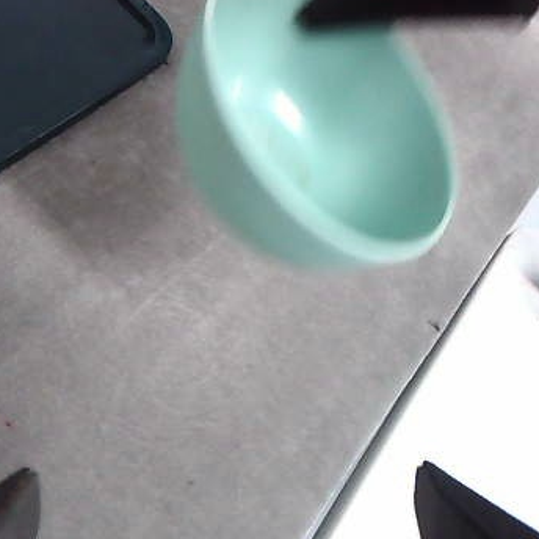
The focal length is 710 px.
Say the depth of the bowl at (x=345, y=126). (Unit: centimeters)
34.8 cm

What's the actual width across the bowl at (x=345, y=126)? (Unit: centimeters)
12.4 cm

